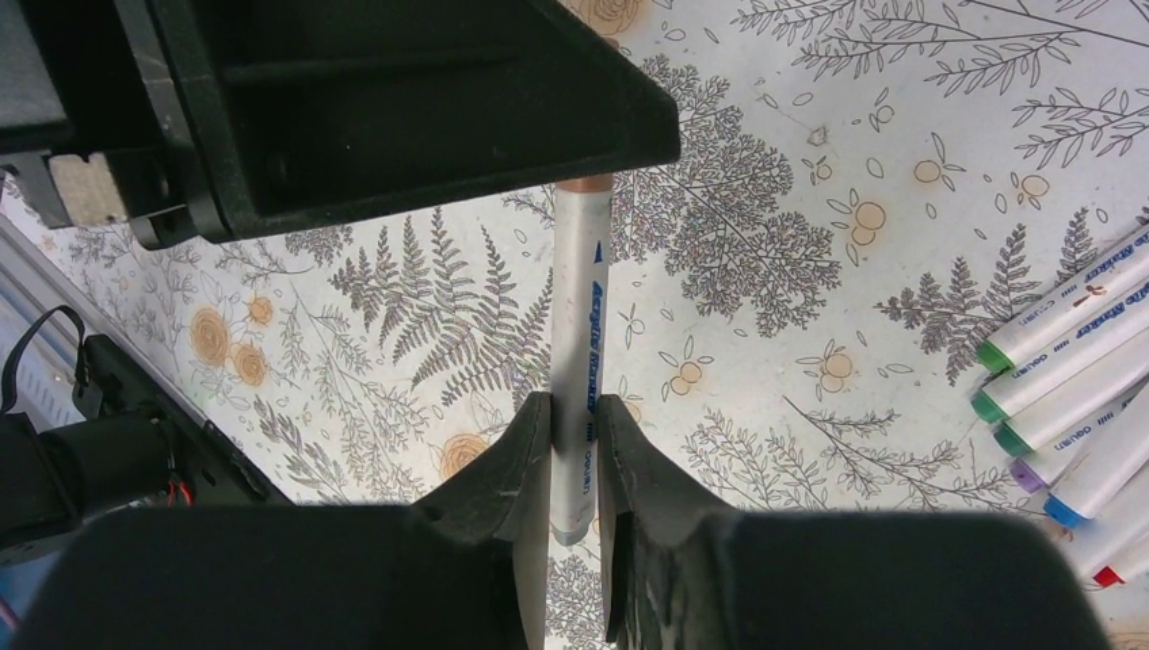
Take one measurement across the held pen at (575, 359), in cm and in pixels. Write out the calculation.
Actual span ≈ 1.2 cm
Edges: (551, 359), (601, 361)
Span in pixels = √((601 − 551)² + (361 − 359)²) = 50 px
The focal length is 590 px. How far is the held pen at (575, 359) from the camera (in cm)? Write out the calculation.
Depth = focal length × actual span / span in pixels = 590 × 1.2 / 50 = 14.2 cm
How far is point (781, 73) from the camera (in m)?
0.229
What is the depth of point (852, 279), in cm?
23.0
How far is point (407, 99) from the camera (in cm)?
10.1
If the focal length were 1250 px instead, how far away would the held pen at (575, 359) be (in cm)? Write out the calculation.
Depth = focal length × actual span / span in pixels = 1250 × 1.2 / 50 = 30.0 cm
